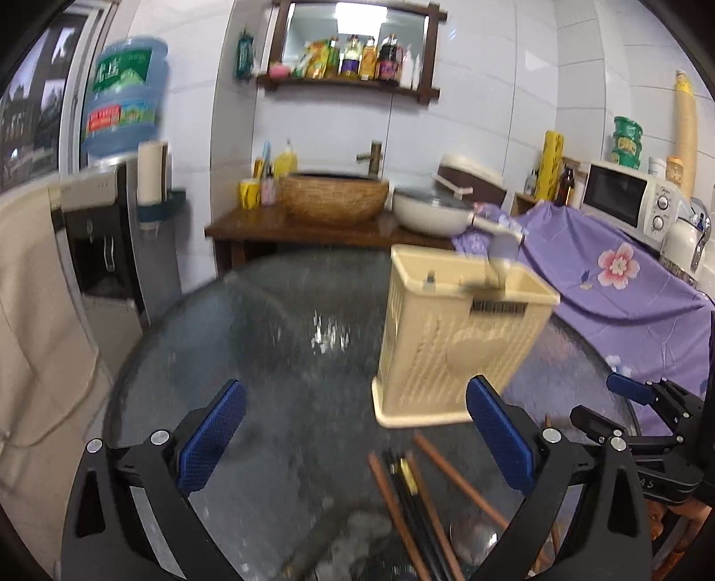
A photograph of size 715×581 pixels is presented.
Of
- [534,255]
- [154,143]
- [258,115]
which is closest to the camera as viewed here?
[154,143]

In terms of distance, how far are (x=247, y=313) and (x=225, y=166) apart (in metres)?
0.72

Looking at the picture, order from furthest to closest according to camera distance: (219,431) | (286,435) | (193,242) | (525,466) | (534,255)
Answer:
1. (193,242)
2. (534,255)
3. (286,435)
4. (219,431)
5. (525,466)

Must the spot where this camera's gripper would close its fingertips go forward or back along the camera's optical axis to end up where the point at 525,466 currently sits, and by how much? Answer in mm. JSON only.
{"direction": "back", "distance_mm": 76}

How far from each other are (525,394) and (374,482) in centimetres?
22.8

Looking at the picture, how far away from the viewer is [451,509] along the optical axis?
17.3 centimetres

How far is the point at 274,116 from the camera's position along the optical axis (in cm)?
96.0

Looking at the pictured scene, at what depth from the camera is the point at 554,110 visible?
895 mm

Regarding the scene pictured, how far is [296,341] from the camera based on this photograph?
351 millimetres

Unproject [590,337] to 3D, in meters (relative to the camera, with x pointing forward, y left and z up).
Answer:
(0.559, -0.658, -0.104)

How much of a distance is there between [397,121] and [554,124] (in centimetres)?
89.2

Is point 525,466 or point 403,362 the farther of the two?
point 403,362

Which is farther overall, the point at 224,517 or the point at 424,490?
the point at 424,490

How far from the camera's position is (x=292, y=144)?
1.03m

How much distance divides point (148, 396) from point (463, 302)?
12.86 inches

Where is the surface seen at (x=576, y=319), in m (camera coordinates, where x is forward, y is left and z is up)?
(0.610, -0.638, -0.054)

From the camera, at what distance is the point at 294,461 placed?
0.21 metres

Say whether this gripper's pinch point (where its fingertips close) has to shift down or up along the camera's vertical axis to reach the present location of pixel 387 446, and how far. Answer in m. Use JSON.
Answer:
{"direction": "down", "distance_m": 0.102}

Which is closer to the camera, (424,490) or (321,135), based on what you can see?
(424,490)

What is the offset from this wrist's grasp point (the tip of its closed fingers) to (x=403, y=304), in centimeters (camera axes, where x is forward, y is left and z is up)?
(5.2, -3.1, 3.2)

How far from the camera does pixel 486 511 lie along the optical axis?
16.2 centimetres

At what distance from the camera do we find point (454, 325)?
18.7cm

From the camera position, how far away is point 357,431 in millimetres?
243

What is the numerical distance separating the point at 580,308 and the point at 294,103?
4.320 ft

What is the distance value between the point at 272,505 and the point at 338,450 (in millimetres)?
81

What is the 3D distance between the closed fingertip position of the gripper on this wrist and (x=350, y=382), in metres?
0.18

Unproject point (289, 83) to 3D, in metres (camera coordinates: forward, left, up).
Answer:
(0.859, 0.285, 0.911)
